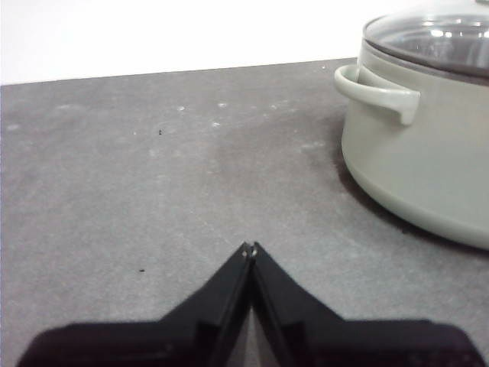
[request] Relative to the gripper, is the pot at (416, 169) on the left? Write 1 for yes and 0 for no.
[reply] 0
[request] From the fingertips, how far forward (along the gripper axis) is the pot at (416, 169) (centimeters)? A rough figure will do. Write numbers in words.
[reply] Thirteen centimetres.
